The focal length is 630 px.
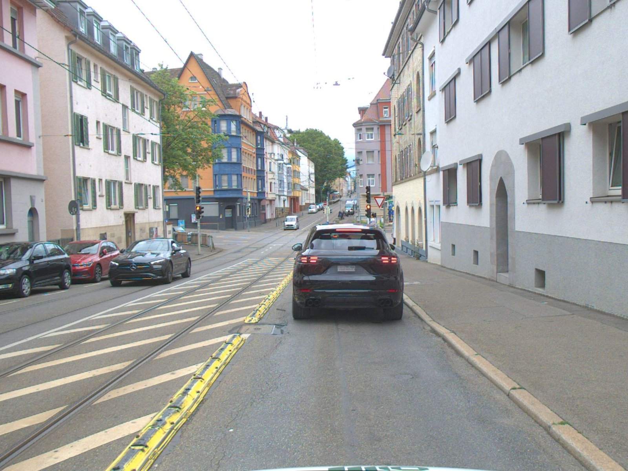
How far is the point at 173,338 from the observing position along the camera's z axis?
9.90 metres

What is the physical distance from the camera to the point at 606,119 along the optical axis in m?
9.64

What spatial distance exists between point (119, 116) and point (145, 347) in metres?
30.7

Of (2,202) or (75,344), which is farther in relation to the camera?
(2,202)

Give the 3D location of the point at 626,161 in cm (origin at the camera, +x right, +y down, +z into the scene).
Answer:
(454, -103, 900)

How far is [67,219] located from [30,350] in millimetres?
22826

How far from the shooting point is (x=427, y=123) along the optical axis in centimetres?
2827

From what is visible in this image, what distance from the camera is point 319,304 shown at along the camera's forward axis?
1050cm

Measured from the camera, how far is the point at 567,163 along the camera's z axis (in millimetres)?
11490

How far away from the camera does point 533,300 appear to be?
12574mm

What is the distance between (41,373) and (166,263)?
43.4 ft

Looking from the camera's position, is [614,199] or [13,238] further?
[13,238]

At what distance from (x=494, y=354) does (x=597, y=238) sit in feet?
12.6

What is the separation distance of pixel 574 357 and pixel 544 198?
5906mm

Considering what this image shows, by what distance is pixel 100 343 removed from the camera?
9.63 m

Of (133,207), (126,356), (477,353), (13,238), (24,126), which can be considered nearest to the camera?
(477,353)

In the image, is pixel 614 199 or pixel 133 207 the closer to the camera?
pixel 614 199

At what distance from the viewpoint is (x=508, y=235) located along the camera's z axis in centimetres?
1639

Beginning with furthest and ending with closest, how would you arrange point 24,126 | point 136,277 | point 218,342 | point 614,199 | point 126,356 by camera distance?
point 24,126 → point 136,277 → point 614,199 → point 218,342 → point 126,356

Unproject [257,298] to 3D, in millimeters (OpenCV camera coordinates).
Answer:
(-1390, 1493, 15805)

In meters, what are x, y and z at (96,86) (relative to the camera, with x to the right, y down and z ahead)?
(-11.40, -7.44, 33.86)

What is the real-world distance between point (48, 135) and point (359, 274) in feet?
80.1

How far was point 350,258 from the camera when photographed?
10.4m
